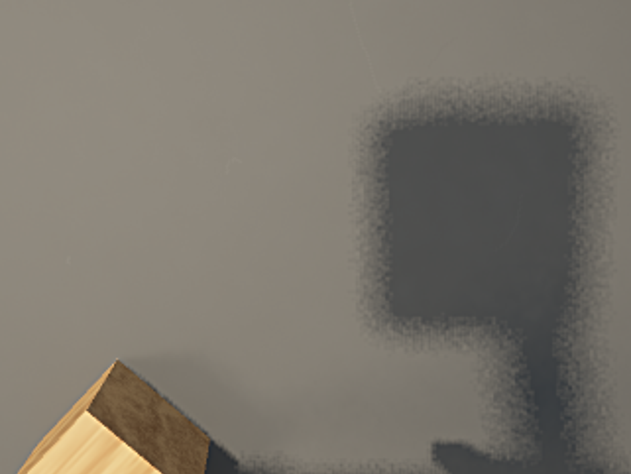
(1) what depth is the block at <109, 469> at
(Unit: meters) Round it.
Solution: Approximately 0.12 m.
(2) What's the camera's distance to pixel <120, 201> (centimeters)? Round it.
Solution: Approximately 14 cm.
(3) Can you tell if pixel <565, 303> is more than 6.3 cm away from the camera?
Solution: Yes.
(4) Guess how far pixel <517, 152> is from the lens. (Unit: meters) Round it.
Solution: Maybe 0.15 m.
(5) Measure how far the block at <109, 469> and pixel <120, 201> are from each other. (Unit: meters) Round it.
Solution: ~0.05 m
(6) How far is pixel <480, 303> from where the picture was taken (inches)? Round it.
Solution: Approximately 6 in.
